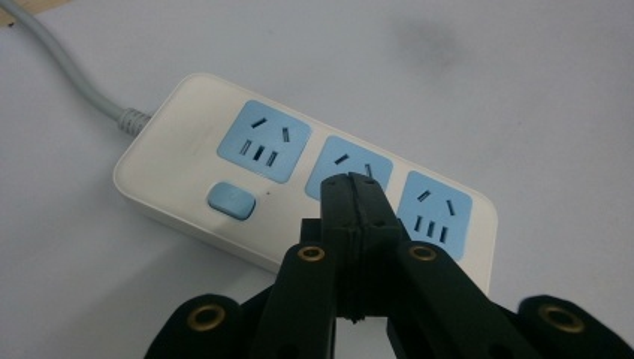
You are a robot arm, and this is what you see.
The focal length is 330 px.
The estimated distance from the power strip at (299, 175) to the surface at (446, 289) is 0.093 m.
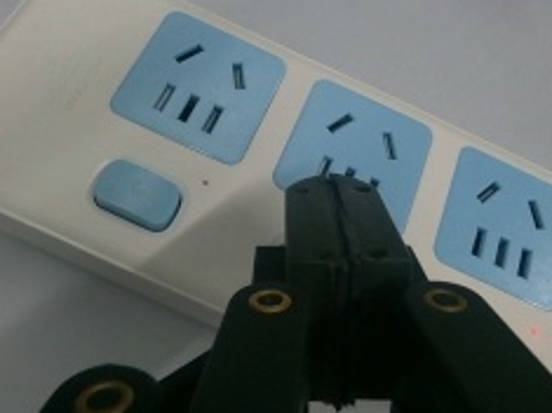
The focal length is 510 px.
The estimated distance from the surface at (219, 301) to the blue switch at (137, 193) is 0.030 m.
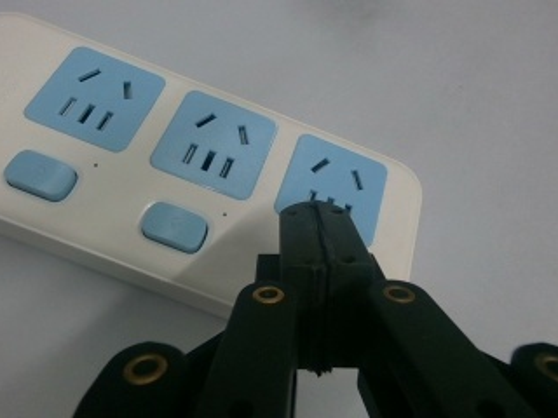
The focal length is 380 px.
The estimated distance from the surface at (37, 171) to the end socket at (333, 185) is 0.092 m.
